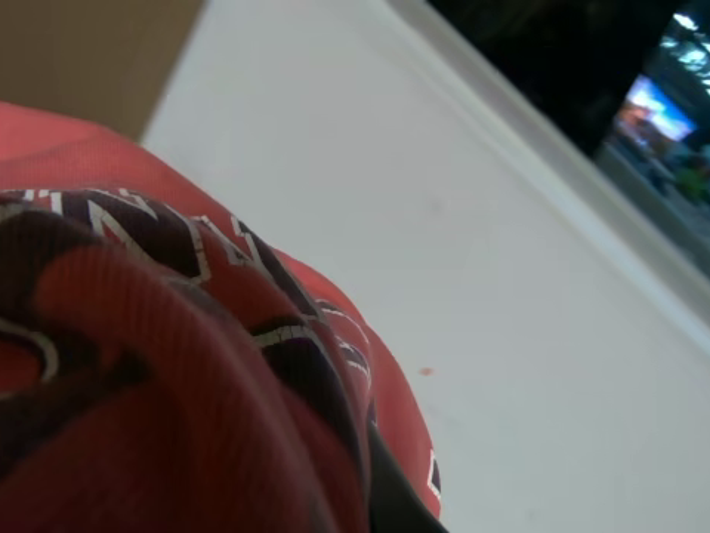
[request] How far is the point at 582,262 from me, looking through this camera?
[reply] 14.8 inches, roughly.
[request] How far is the point at 380,138 from me, looking through this camera?
[reply] 15.4 inches, roughly.
[request] How far is the point at 558,123 from me, looking through this camera?
[reply] 15.3 inches, roughly.
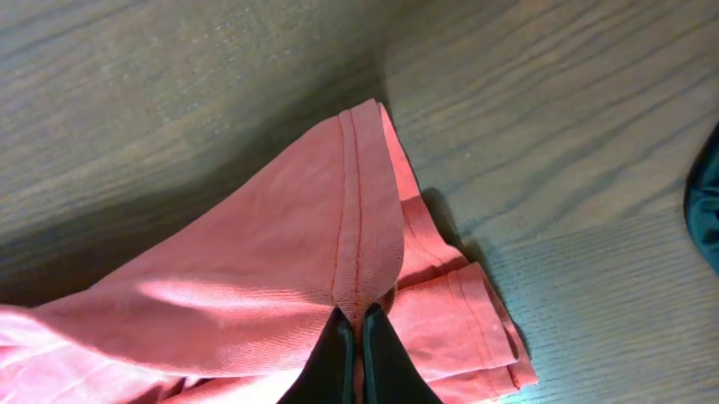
[request] How far is the point at 233,290 from me, looking through this camera?
[reply] 7.8 inches, roughly.
[request] How far is the point at 106,162 from me, looking through this camera?
[reply] 8.7 inches, roughly.
[request] How far is the point at 191,139 from me, looking through this camera?
[reply] 8.3 inches, roughly.
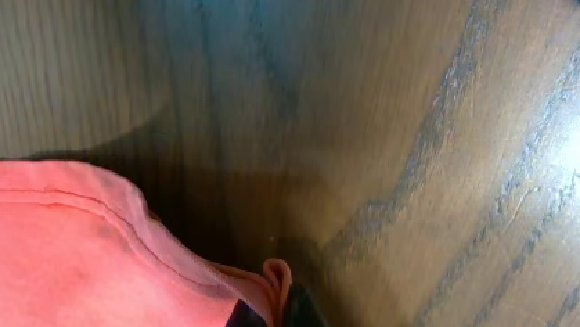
[request] How far is the point at 86,101 from me, looking through this camera?
[reply] 6.0 inches, roughly.
[request] How far is the point at 456,276 from me, looking through this camera?
[reply] 5.1 inches, roughly.
[request] How far is the point at 518,207 from me, looking through this camera?
[reply] 4.6 inches, roughly.
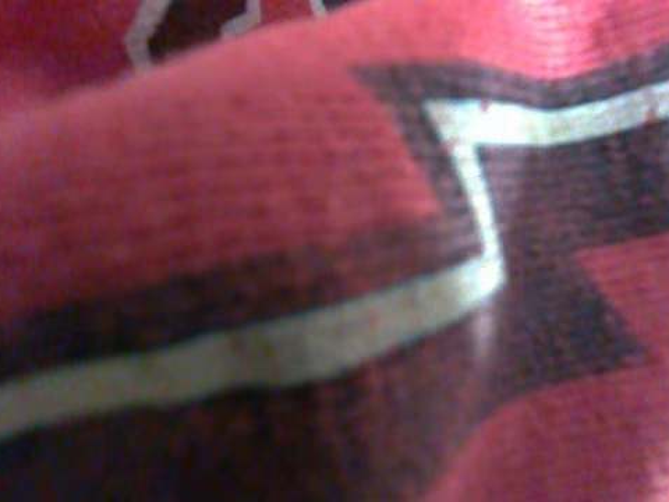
[request] How far is the point at 562,89 from me, looking through this camera?
[reply] 3.2 inches, roughly.
[request] How far is the point at 272,108 from me, looking through this camera?
[reply] 2.1 inches, roughly.
[request] How far is the point at 442,128 from me, looking through this camera?
[reply] 2.5 inches, roughly.
